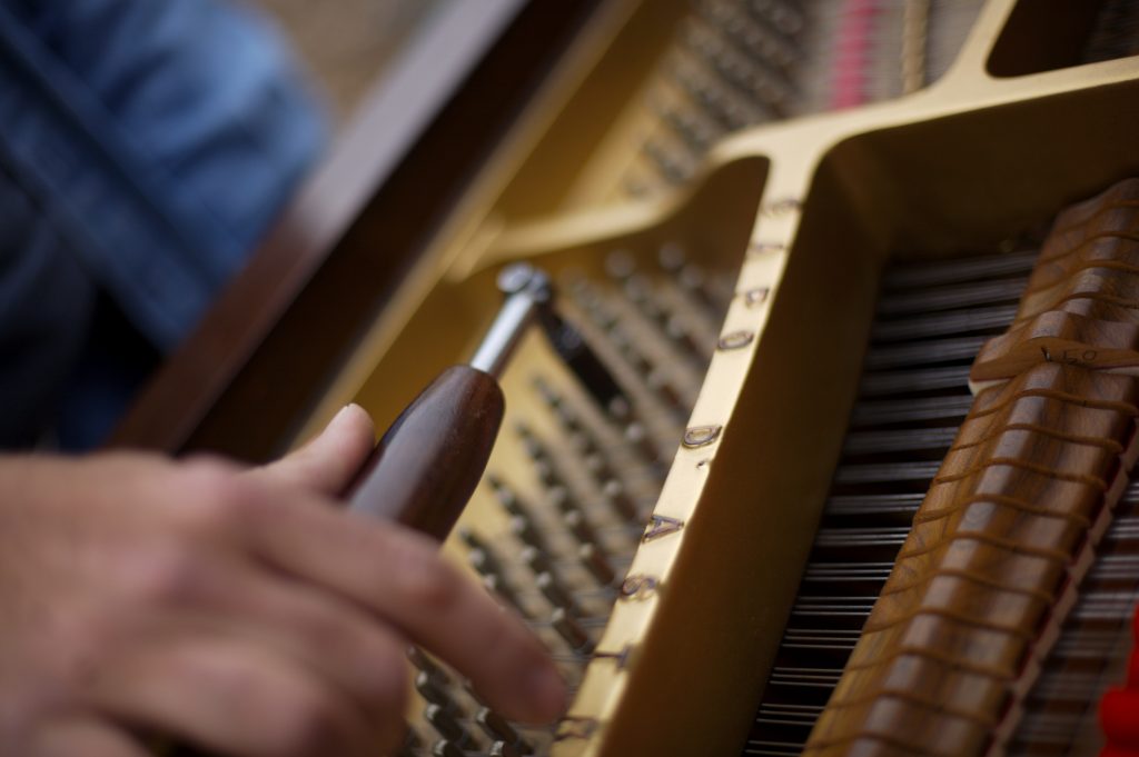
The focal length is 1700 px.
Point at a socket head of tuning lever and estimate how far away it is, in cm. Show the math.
Pixel: (556, 329)
Endpoints: (498, 286), (626, 410)
Span in the image = √((626 − 498)² + (410 − 286)²) = 178 px
Physical span ≈ 7.0 cm
Depth = focal length × physical span / span in the image = 1700 × 7.0 / 178 = 66.9 cm
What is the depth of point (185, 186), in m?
0.888
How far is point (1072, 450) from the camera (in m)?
0.523
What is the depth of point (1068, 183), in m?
0.602
